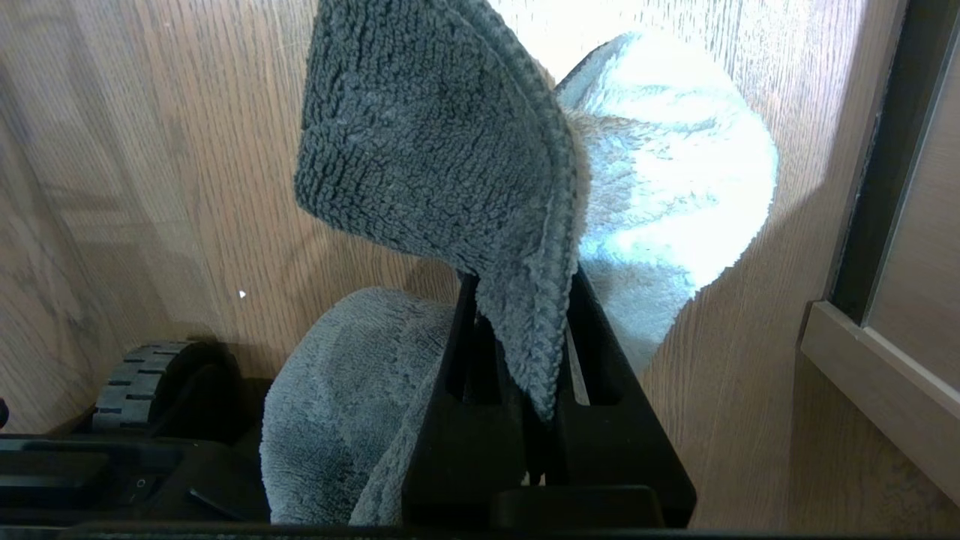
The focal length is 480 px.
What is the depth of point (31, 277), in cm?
53.4
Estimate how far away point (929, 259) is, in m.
0.387
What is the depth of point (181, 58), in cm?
43.0
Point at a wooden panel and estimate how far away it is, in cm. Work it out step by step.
Location: (885, 375)
Edge pixels: (870, 420), (923, 367)
Apparent size = sqrt((923 - 870)^2 + (420 - 367)^2) = 75 px
True size ≈ 6.6 cm
Distance from the camera = focal length * true size / apparent size = 480 * 6.6 / 75 = 42.2 cm
